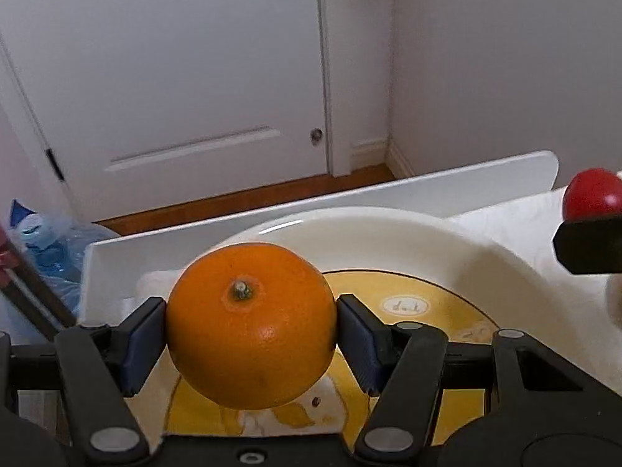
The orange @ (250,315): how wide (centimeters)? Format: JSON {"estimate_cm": 5.0}
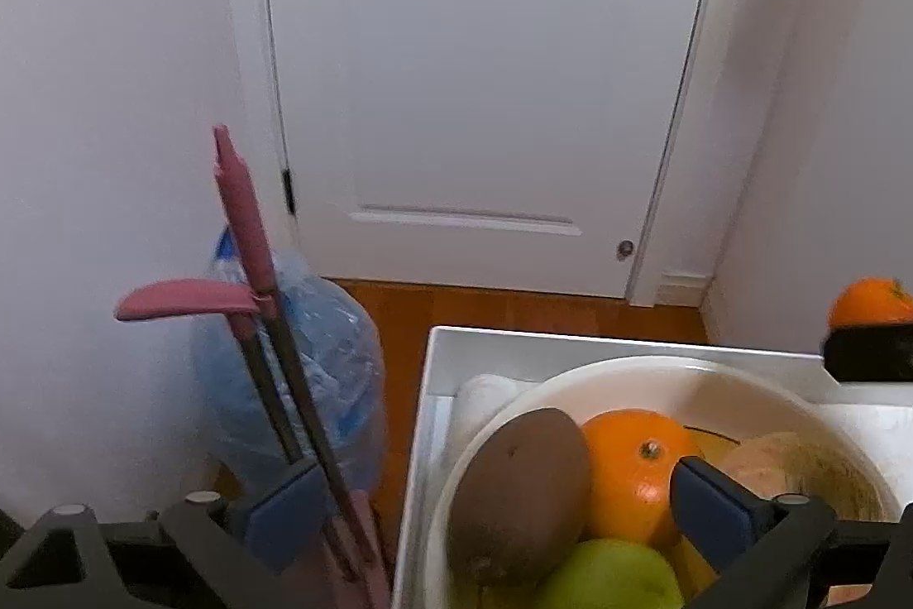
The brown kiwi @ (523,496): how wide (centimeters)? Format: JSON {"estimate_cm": 4.2}
